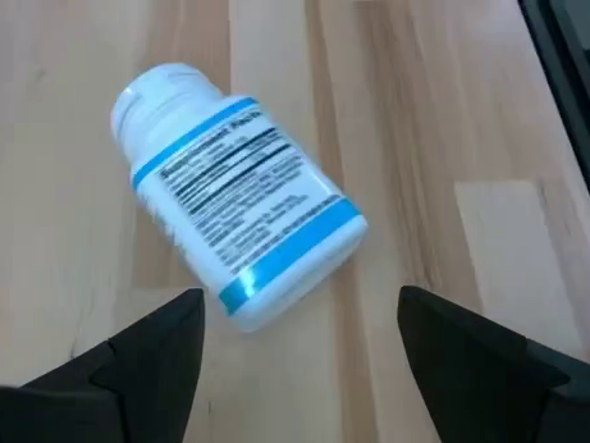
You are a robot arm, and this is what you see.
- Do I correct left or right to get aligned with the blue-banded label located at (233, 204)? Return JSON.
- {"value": "left"}
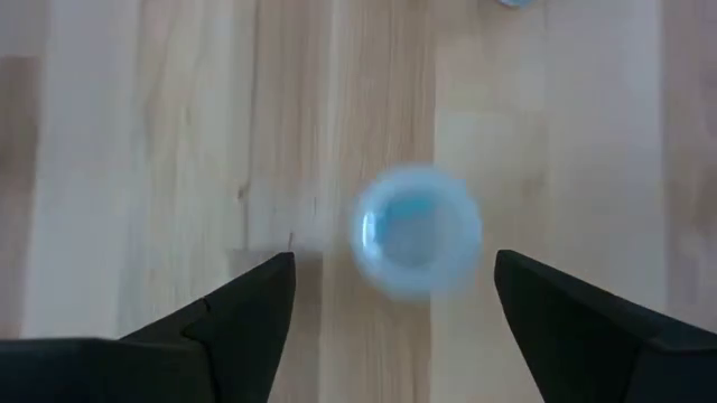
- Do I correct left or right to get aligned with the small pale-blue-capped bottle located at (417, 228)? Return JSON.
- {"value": "right"}
